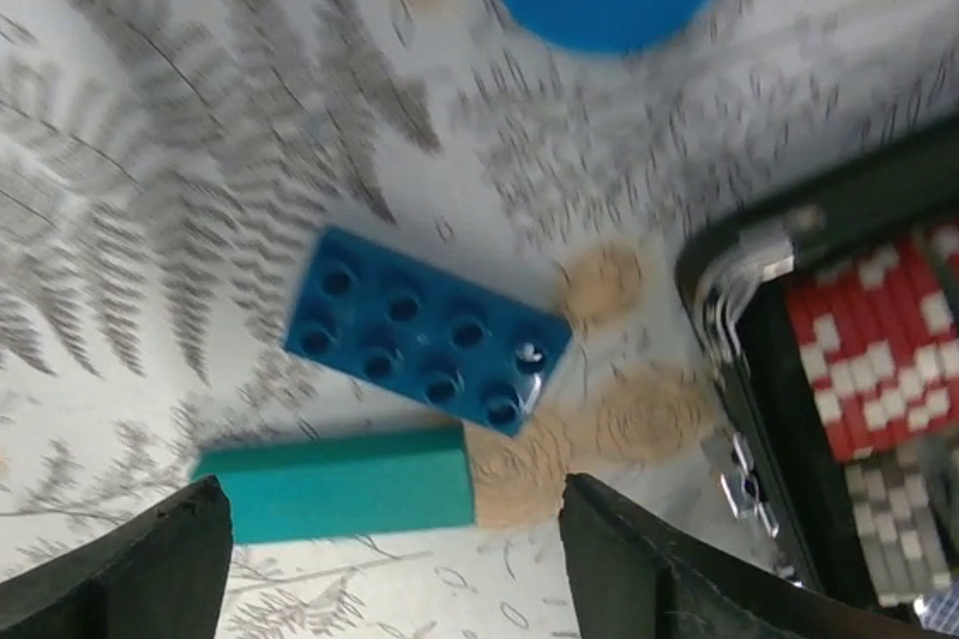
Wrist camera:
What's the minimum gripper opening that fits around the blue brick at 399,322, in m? About 0.032 m.
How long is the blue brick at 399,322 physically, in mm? About 62 mm.
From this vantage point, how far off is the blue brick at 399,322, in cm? About 17.1 cm.
